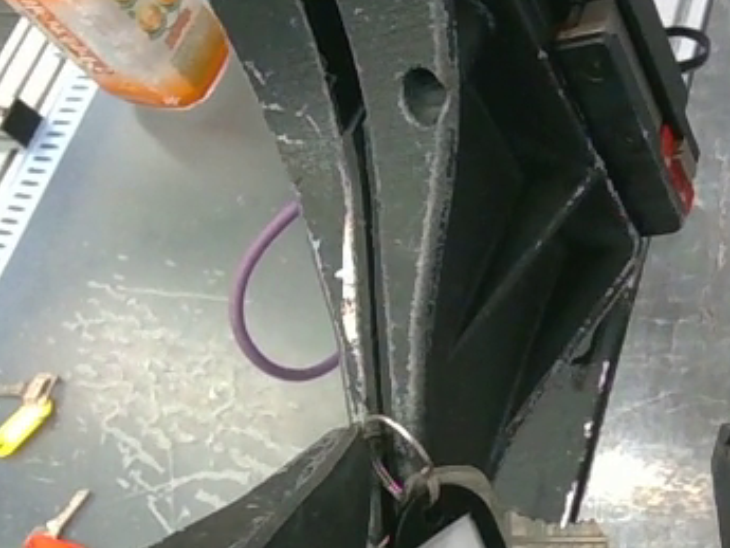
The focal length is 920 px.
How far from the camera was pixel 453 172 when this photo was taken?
16.5cm

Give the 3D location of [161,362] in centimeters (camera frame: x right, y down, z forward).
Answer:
(-12.6, 5.8, 62.3)

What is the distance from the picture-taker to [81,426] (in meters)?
0.63

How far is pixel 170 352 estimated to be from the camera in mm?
623

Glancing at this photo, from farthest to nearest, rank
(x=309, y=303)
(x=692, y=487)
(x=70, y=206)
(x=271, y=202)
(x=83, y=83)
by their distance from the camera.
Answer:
(x=83, y=83)
(x=70, y=206)
(x=271, y=202)
(x=309, y=303)
(x=692, y=487)

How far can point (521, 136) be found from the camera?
17.4cm

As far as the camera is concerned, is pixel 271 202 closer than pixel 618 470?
No

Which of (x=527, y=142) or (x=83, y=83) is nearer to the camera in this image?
(x=527, y=142)

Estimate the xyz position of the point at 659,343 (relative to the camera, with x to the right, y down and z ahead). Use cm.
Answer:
(16.0, 3.7, 47.8)

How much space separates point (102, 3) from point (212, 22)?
87 millimetres

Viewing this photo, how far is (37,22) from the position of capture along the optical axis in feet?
2.17

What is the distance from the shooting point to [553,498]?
464mm

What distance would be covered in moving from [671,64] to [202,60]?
0.56 metres

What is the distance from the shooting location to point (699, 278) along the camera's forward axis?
19.12 inches

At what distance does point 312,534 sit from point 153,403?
516 mm

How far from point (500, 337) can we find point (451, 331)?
0.55 inches

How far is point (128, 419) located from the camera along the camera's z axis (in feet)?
2.01
